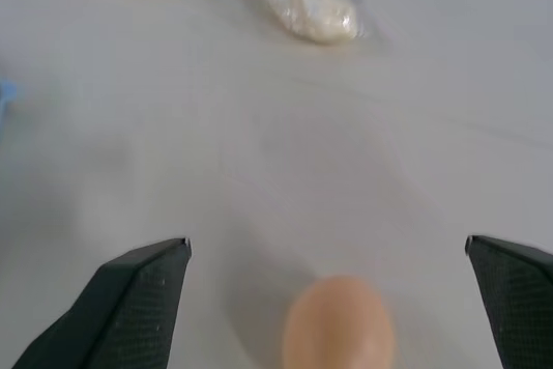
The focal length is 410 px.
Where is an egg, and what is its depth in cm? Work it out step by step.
Position in the image: (339, 339)
Endpoints: (283, 345), (394, 345)
Span in pixels = 394 - 283 = 111 px
True span ≈ 4.0 cm
Distance from the camera = focal length × true span / span in pixels = 410 × 4.0 / 111 = 14.8 cm
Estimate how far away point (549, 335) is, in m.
0.070
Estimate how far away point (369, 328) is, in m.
0.145
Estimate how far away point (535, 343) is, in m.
0.074
